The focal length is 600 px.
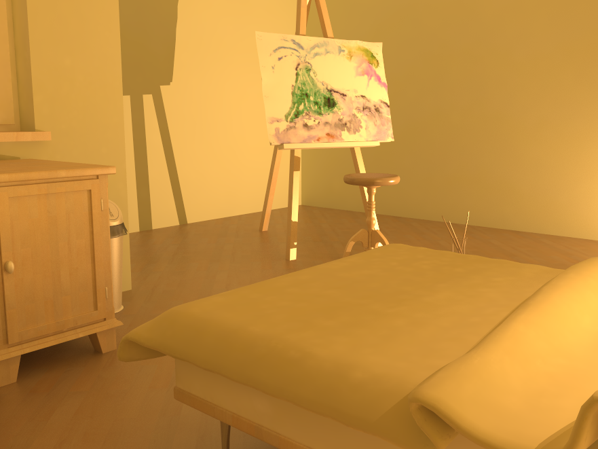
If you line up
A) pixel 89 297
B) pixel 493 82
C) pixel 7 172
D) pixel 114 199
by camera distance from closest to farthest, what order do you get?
pixel 7 172
pixel 89 297
pixel 114 199
pixel 493 82

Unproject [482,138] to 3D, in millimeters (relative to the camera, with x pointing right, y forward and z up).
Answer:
(1516, 4944, 708)

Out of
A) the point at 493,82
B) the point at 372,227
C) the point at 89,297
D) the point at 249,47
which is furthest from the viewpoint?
the point at 249,47

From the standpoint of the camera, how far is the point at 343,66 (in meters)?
4.12

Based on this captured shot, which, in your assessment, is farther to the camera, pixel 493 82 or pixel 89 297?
pixel 493 82

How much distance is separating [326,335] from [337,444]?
0.74 feet

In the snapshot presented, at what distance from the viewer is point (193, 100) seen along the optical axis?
5124mm

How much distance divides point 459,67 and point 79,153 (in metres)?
3.33

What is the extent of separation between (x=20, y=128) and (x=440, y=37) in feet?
11.6

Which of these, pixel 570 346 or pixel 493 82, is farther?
pixel 493 82

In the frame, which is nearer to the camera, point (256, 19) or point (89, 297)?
point (89, 297)

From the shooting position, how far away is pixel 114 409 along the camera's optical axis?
190cm

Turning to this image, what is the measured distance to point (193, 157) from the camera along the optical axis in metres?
5.19

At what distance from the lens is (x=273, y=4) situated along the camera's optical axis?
18.7 feet

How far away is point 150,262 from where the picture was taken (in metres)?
3.82

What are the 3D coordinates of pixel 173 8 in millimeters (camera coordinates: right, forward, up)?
(-1020, 4864, 1754)

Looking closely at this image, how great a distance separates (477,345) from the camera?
1.14 m

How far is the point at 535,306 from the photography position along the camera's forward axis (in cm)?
131

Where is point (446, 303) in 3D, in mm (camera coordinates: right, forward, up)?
(381, 1556, -203)

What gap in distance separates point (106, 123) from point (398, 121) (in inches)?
122

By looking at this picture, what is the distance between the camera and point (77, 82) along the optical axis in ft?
9.37

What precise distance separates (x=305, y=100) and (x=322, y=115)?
15cm

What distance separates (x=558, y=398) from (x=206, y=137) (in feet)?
14.9
